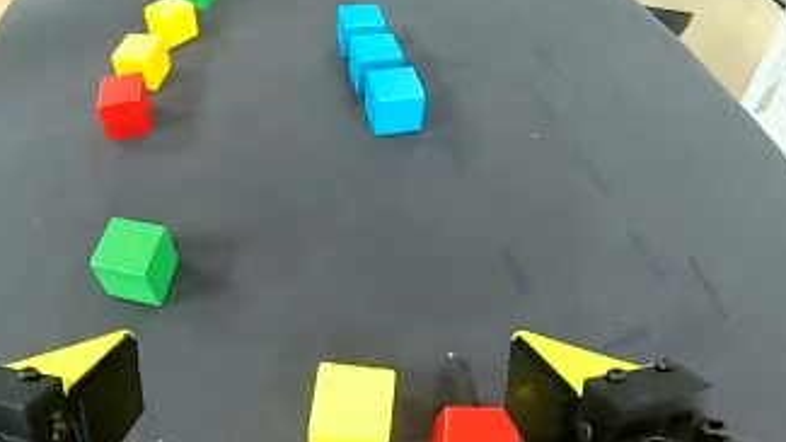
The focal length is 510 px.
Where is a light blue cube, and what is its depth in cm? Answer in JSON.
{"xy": [393, 92], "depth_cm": 30.3}
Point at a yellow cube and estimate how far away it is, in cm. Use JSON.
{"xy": [356, 397], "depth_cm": 17.7}
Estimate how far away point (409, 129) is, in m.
0.319
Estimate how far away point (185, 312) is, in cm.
23.2
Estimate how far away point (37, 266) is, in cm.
24.5
